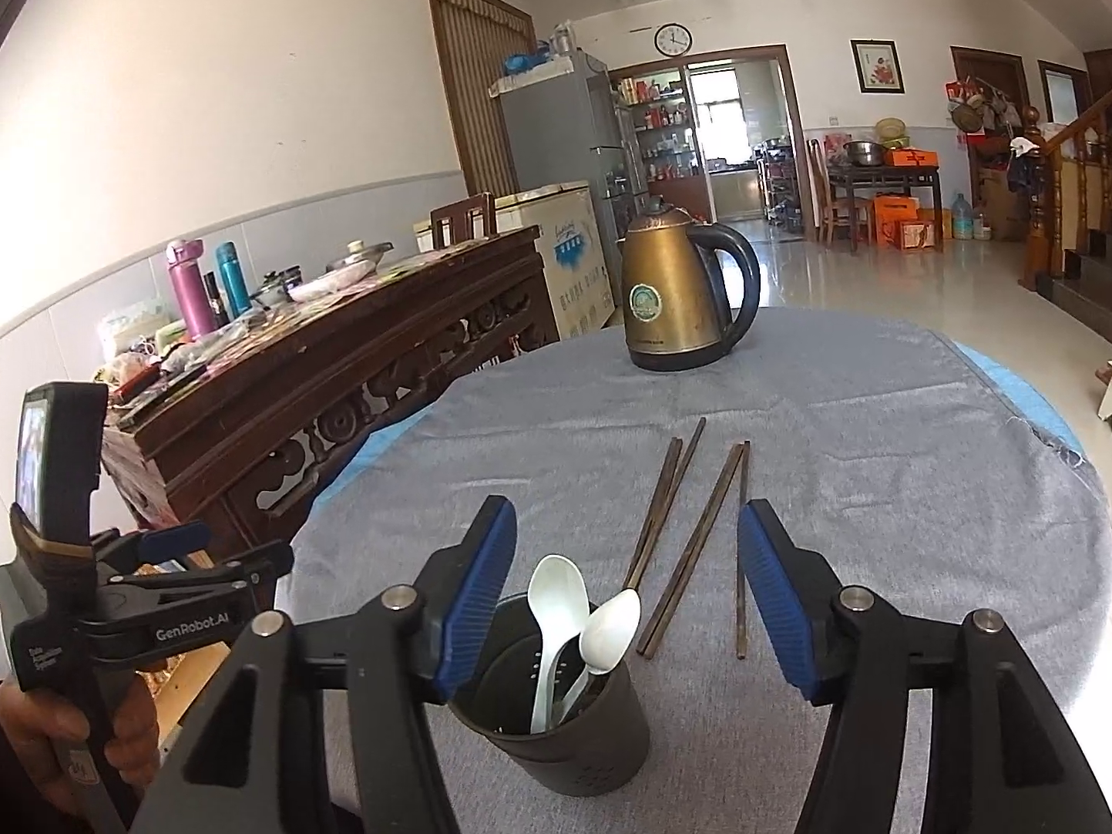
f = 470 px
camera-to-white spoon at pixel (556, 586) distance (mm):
187
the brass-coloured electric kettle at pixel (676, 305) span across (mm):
187
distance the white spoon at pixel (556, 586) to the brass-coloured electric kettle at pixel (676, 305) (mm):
483
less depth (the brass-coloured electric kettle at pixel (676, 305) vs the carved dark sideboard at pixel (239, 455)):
carved dark sideboard
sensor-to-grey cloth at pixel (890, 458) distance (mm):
384
